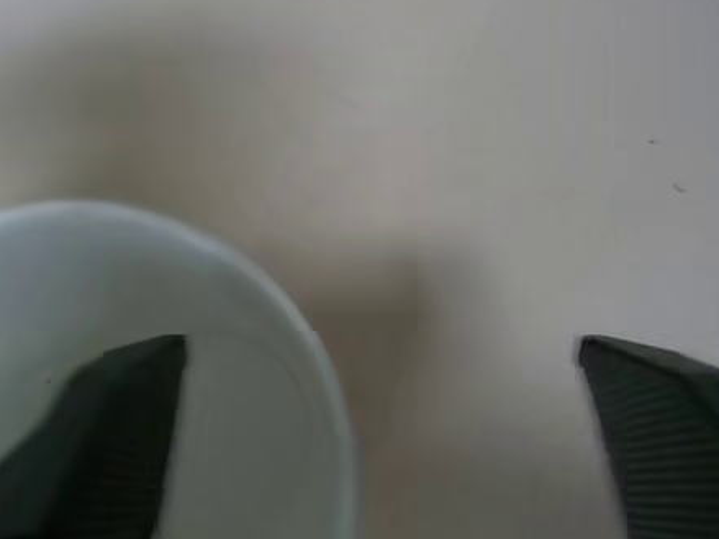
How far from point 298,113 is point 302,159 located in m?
0.012

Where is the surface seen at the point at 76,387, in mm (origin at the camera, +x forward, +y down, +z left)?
(71, 14, 33)

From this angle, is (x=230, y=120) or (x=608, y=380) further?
(x=230, y=120)

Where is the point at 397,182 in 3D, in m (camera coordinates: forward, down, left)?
(0.164, -0.021, -0.009)

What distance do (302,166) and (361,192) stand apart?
1.6 cm

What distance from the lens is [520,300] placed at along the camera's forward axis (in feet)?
0.524

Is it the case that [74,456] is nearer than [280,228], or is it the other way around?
[74,456]

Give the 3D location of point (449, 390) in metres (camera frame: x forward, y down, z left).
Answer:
(0.152, 0.028, -0.021)

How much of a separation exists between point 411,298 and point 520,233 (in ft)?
0.104

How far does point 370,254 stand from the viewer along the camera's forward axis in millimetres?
160

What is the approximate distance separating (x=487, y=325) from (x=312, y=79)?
0.076 metres

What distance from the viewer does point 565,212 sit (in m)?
0.165

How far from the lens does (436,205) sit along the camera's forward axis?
6.44 inches

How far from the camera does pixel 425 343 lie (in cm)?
15.5

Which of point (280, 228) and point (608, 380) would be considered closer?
point (608, 380)

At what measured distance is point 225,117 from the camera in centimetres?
16.4

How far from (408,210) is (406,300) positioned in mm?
23

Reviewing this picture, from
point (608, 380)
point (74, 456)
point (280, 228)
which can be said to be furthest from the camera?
point (280, 228)

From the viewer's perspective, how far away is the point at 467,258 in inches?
6.36

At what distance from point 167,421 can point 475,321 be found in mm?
90

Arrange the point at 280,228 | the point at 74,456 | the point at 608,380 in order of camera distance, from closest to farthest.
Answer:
the point at 74,456 → the point at 608,380 → the point at 280,228

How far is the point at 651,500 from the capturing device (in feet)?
0.270

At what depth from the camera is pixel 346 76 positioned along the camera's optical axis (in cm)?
16.7
